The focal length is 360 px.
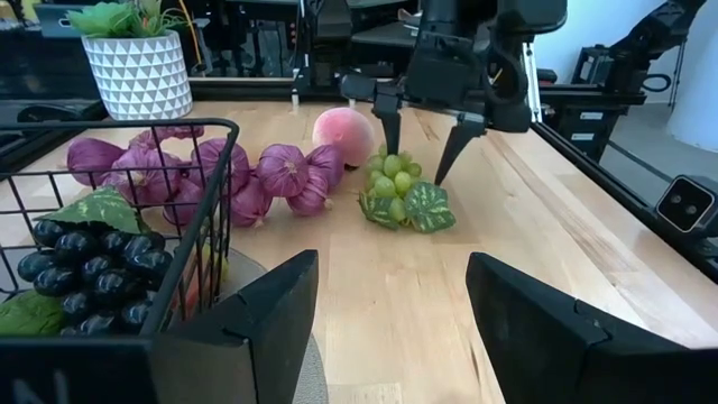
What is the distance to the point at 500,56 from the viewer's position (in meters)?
0.31

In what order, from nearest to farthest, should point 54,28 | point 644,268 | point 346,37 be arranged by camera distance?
1. point 644,268
2. point 346,37
3. point 54,28

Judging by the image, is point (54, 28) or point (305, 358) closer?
point (305, 358)

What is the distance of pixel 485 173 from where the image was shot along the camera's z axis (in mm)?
466

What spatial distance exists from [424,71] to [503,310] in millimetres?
280

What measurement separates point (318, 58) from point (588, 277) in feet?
1.81

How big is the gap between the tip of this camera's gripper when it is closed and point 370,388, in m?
0.14

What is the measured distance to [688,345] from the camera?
25.0 cm

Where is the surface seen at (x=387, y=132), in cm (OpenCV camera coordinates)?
(2.6, -7.6, 37.9)

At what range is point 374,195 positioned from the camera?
361 millimetres

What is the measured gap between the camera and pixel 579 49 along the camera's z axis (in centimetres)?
343.2

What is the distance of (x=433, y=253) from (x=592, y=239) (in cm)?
16.1

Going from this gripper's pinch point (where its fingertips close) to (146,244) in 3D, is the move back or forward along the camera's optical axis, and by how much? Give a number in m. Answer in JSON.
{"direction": "forward", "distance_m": 0.108}

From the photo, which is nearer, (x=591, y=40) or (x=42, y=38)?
(x=42, y=38)

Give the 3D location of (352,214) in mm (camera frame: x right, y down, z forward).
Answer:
(-10, 9, 380)

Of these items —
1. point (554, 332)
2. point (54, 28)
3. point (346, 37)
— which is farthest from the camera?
point (54, 28)

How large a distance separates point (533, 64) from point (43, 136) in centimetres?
78.9

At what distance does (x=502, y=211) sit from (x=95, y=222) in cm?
35.6

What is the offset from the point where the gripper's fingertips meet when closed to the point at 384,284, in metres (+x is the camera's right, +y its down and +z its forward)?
(0.008, 0.044, 0.185)

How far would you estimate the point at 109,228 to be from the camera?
0.740 feet

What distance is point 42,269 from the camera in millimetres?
204

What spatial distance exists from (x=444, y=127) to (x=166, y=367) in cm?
60.5

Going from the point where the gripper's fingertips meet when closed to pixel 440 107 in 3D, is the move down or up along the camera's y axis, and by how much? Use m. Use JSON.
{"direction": "up", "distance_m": 0.110}

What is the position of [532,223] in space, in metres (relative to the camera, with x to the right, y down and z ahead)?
(0.174, 0.018, 0.371)

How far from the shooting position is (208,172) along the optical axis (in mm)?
318

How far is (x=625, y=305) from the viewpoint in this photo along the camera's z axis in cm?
27.9

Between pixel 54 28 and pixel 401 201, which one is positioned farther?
pixel 54 28
